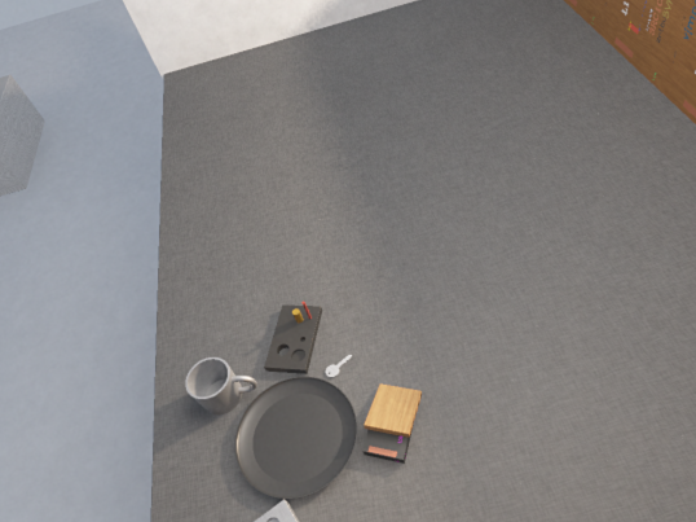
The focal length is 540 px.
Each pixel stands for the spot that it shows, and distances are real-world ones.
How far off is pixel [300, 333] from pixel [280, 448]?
21.0 centimeters
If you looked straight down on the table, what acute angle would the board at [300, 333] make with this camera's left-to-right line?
80 deg
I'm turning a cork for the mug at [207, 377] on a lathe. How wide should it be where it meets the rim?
7.0 centimeters
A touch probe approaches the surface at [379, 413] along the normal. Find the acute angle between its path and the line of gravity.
18 deg
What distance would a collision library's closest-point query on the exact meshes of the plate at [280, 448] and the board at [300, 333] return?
1.2 centimeters
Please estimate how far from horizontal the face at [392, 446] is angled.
0 deg
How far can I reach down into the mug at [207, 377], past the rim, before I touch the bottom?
6.6 centimeters
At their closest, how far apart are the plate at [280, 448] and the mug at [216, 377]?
1.1 centimeters
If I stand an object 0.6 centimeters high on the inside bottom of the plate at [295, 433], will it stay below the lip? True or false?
True
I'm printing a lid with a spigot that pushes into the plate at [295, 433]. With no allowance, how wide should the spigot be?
19.9 centimeters
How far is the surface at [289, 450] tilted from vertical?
90 deg
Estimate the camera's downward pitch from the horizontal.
49 deg
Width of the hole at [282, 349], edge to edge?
2.4 centimeters
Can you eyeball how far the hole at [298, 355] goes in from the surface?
0.7 centimeters
